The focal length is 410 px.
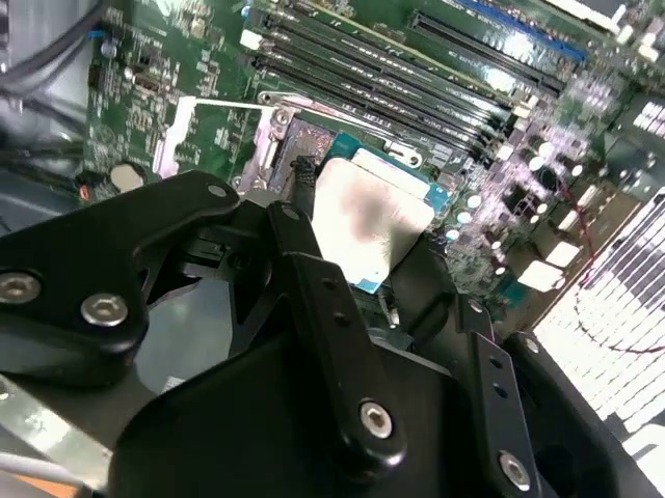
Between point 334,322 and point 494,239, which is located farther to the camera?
point 494,239

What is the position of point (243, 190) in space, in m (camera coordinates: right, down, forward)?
(-0.054, -0.035, 0.258)

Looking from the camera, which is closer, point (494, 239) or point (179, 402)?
point (179, 402)

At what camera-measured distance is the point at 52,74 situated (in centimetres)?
18.2

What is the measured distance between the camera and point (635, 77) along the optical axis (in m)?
0.200

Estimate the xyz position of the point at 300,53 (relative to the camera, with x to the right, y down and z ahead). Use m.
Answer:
(-0.016, -0.103, 0.217)

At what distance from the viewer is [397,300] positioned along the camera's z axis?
0.148 meters

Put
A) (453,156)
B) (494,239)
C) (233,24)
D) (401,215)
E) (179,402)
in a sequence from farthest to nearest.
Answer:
(494,239)
(453,156)
(233,24)
(401,215)
(179,402)

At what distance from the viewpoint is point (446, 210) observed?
0.267 metres

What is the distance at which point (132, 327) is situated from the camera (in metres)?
0.061

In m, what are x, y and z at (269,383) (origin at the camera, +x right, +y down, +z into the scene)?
(-0.010, 0.022, 0.067)

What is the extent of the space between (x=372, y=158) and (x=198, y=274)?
0.069 m

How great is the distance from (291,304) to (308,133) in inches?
6.83

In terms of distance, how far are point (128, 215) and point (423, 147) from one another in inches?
7.75

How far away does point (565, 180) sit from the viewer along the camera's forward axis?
0.251 metres

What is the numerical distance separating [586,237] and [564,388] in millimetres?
187

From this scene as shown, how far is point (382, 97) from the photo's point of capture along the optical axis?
0.229 meters

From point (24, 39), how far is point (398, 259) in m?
0.248

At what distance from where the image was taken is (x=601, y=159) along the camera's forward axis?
244 millimetres

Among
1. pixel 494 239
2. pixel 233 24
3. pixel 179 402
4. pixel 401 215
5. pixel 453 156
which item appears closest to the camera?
pixel 179 402

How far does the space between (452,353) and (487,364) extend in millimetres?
12

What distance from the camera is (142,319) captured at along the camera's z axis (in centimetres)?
6.3

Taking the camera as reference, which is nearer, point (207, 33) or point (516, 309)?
point (207, 33)
